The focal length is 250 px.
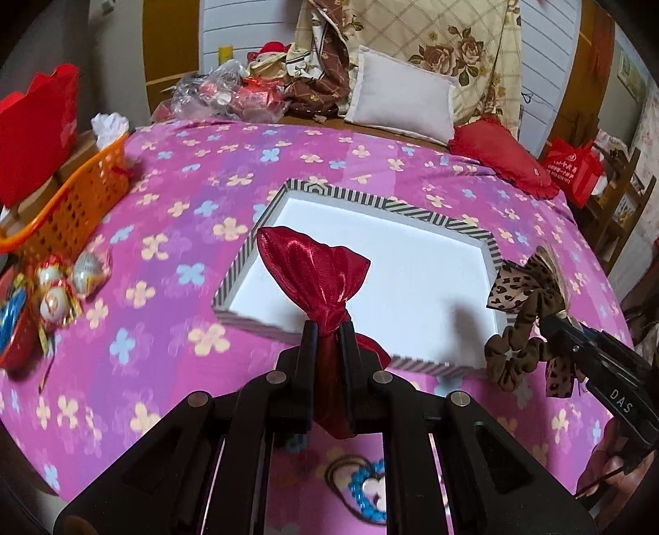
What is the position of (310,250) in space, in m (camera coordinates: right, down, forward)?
(-0.007, -0.009, 0.116)

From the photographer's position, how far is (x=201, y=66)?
0.759 metres

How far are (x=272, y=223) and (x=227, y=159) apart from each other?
241mm

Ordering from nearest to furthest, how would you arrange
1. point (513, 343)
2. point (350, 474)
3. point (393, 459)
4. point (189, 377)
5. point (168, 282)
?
1. point (393, 459)
2. point (513, 343)
3. point (350, 474)
4. point (189, 377)
5. point (168, 282)

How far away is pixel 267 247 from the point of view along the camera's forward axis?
0.116 metres

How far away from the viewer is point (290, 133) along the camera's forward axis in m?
0.563

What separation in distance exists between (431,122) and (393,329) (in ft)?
2.634

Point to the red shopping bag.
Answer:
(572, 168)

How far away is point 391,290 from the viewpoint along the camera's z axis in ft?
0.945

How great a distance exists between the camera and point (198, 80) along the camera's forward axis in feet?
1.939

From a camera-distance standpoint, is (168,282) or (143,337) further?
(168,282)

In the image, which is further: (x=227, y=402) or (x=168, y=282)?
(x=168, y=282)

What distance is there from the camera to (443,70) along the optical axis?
712 millimetres

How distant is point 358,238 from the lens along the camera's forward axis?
335 millimetres

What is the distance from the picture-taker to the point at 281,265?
117 millimetres

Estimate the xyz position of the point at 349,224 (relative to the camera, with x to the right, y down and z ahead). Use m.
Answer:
(0.032, -0.062, 0.350)

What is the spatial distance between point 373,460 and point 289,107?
36.35 inches

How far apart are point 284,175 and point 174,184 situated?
20.7cm
